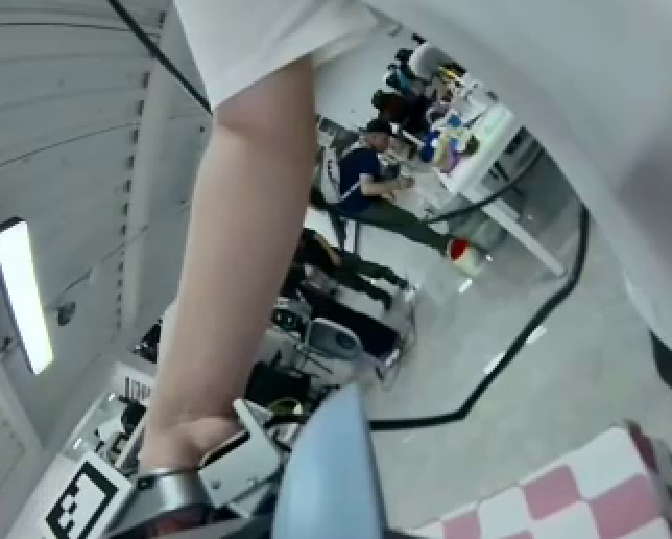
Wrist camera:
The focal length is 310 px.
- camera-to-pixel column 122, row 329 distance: 3.47 m.
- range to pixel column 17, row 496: 1.44 m.
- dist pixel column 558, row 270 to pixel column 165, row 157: 3.65 m.
